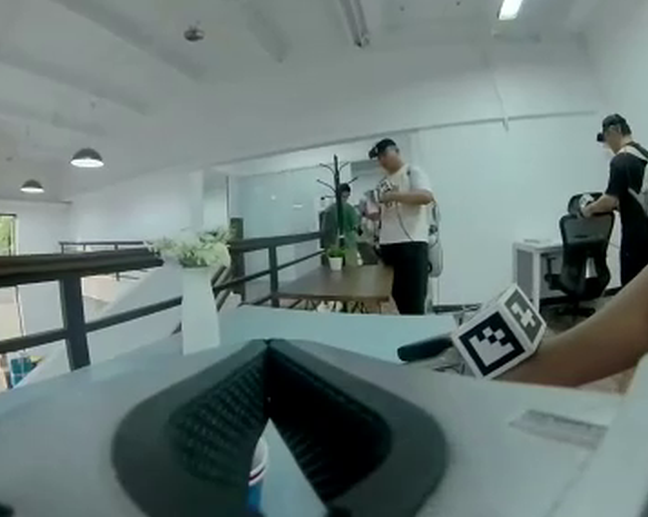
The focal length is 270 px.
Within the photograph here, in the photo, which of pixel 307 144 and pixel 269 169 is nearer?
pixel 307 144

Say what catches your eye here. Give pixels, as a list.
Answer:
- blue cup [256,470]

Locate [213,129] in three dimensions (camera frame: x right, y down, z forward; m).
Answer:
(-1.791, -2.125, 3.937)

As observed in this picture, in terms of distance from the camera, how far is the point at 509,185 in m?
3.186

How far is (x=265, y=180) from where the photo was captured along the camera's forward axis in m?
5.307

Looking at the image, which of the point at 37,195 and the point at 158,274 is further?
the point at 37,195

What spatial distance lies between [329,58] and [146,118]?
3791 millimetres

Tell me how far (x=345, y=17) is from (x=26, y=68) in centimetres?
468.8

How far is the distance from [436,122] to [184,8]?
3.494 m

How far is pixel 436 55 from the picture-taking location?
9.882 feet

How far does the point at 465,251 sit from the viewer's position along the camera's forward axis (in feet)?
11.362

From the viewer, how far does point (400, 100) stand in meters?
3.231

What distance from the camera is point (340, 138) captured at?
3.494 m

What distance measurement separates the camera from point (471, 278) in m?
3.498

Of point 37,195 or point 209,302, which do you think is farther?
point 37,195

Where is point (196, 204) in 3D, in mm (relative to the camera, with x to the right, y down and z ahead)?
(-2146, -896, 4252)

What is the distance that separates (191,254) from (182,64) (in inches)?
175.83

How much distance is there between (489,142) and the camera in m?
3.141
